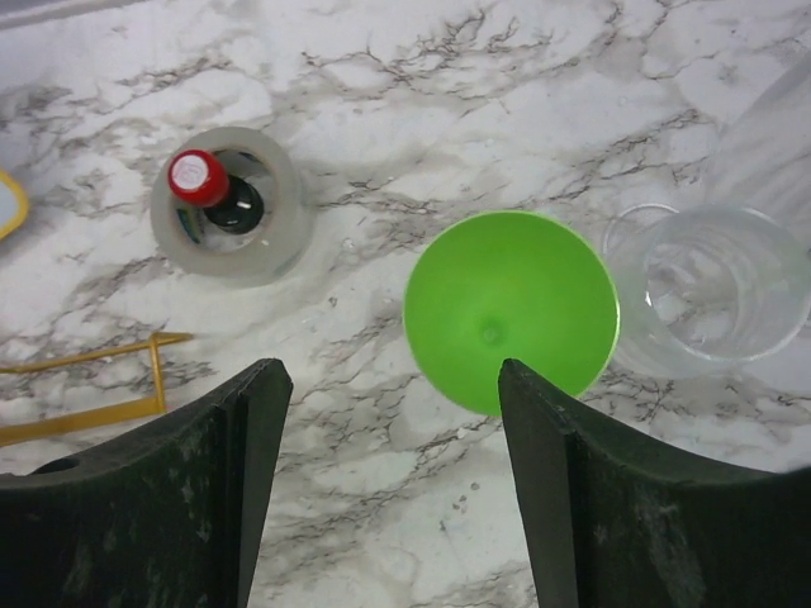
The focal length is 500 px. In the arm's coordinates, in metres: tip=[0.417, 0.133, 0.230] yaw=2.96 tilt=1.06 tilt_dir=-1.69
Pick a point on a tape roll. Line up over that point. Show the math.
Tape roll: at (280, 241)
Going straight down, the gripper lands at: (435, 388)
Offset right in the image: about -0.102 m
Offset up in the image: about 0.101 m
Image right, in the arm's axes = (cos(yaw), sin(yaw)) = (cos(2.96), sin(2.96)) = (-0.984, 0.181)
Image up, in the arm's axes = (-sin(yaw), cos(yaw)) = (-0.181, -0.984)
Move = offset right * image right + offset up * image up = -0.102 * (-0.984, 0.181) + 0.101 * (-0.181, -0.984) = (0.082, -0.118) m
New position = tip + move = (0.417, 0.133) + (0.082, -0.118) = (0.499, 0.015) m
Length of the move = sqrt(0.082^2 + (-0.118)^2) = 0.144 m
Lined up before moving (within 0.02 m)? 0.144 >= 0.02, so no
